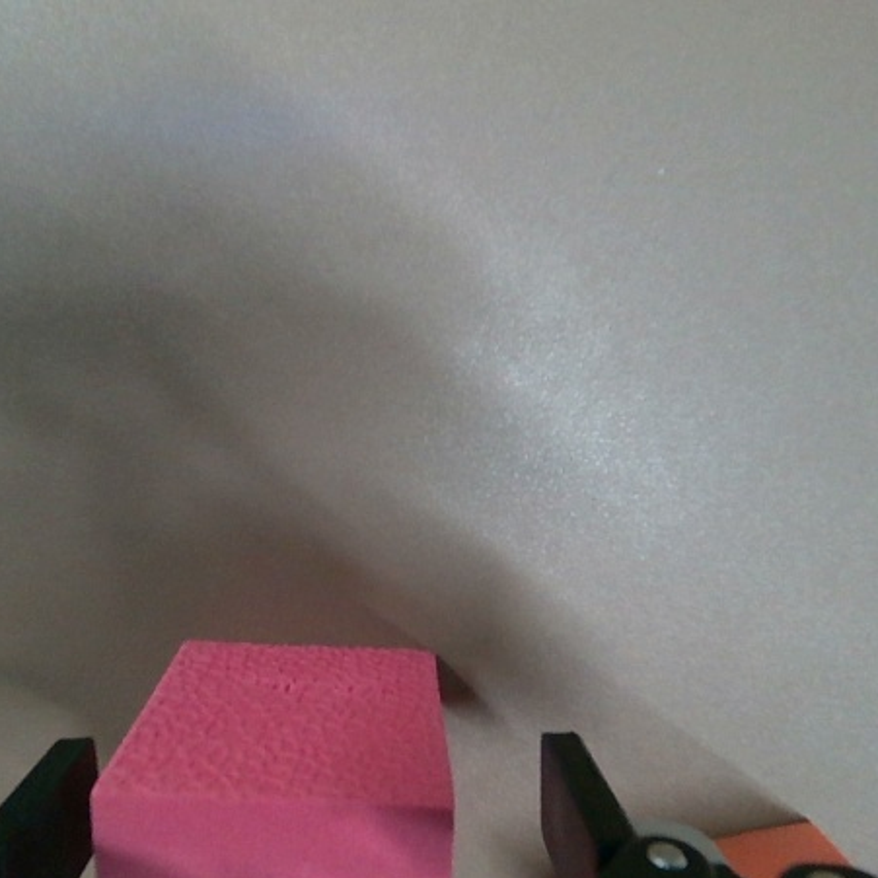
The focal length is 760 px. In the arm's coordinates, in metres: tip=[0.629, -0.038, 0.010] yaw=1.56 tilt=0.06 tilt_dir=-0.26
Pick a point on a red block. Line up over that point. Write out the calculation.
Red block: at (269, 797)
Spot straight below the gripper: (321, 744)
Gap right in the picture ≈ -0.004 m
Gap up in the picture ≈ 0.016 m, after correcting for the viewing angle (in raw pixels, the point is below the landing spot)
Picture right, in the arm's axes = (cos(yaw), sin(yaw)) = (cos(1.56), sin(1.56)) = (0.011, 1.000)
Picture up, in the arm's axes = (-sin(yaw), cos(yaw)) = (-1.000, 0.011)
Move = gap right × picture right + gap up × picture up = -0.004 × (0.011, 1.000) + 0.016 × (-1.000, 0.011) = (-0.016, -0.004) m
Goal = tip + move = (0.629, -0.038) + (-0.016, -0.004) = (0.613, -0.042) m
Distance to move = √((-0.016)² + (-0.004)²) = 0.016 m
Lined up before moving (within 0.02 m)? 0.016 < 0.02, so yes
